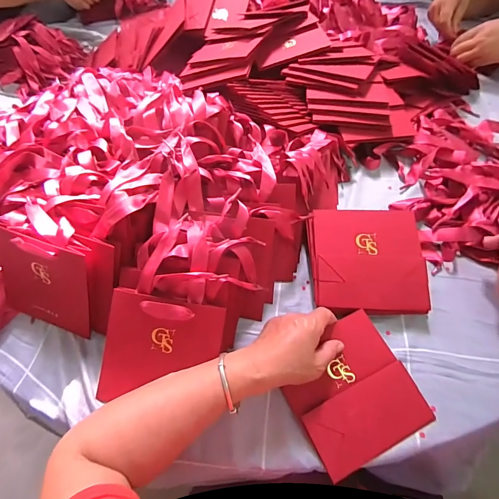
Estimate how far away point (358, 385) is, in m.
0.36
